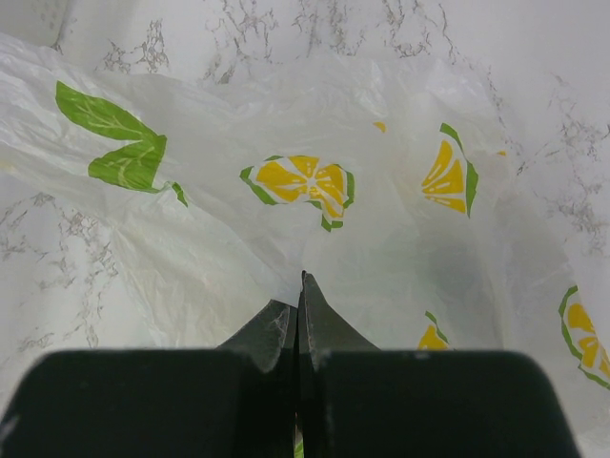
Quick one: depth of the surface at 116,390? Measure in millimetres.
32

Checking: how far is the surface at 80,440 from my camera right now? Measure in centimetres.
3.0

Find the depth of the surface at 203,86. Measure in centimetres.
35.0

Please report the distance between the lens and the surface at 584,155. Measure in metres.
0.316

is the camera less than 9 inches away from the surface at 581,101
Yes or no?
no

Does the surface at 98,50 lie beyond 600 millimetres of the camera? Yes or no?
no

